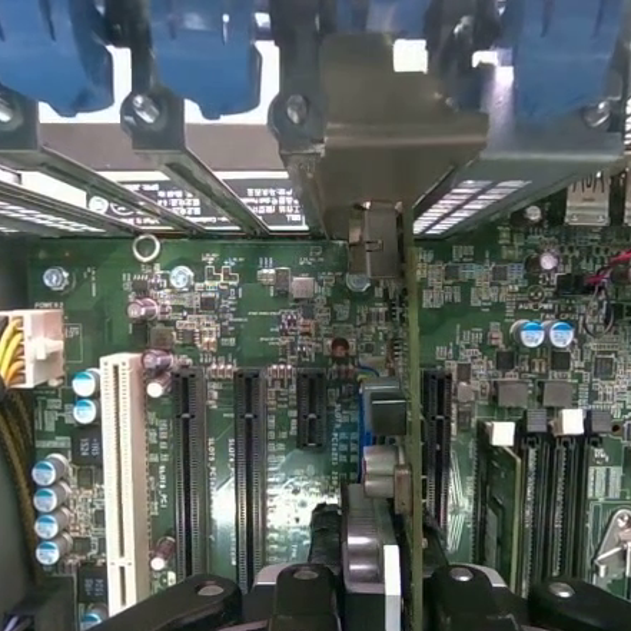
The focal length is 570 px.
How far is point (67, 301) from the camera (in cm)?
18.5
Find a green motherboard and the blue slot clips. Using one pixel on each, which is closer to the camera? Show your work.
Green motherboard: pixel (265, 306), depth ≈ 18.7 cm
Blue slot clips: pixel (202, 50), depth ≈ 6.4 cm
Depths: 6.4 < 18.7
Closer to the camera: blue slot clips
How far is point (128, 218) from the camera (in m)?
0.150
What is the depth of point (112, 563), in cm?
18.1
